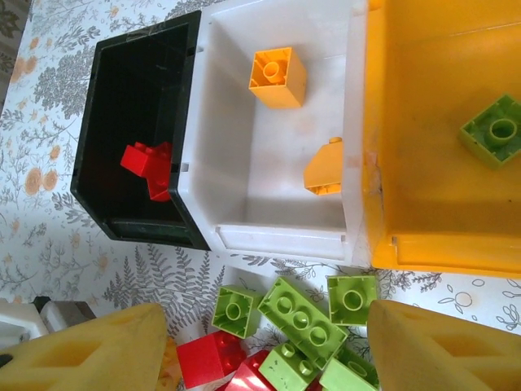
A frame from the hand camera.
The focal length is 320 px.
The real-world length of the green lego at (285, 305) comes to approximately 6.5 cm.
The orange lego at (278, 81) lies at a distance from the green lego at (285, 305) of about 17.2 cm.
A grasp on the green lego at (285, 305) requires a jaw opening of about 3.1 cm.
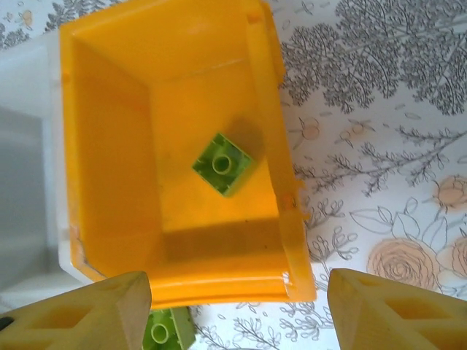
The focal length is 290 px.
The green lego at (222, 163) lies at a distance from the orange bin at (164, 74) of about 8.8 cm.
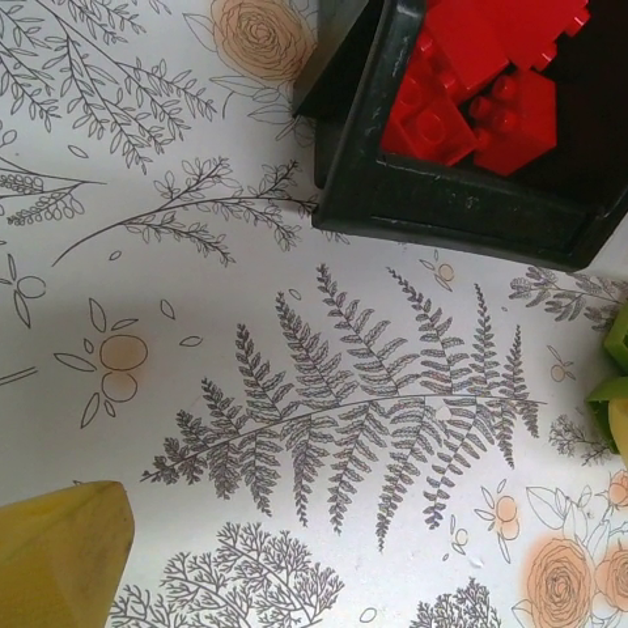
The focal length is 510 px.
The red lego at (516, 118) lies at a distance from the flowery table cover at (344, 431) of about 13.9 cm.
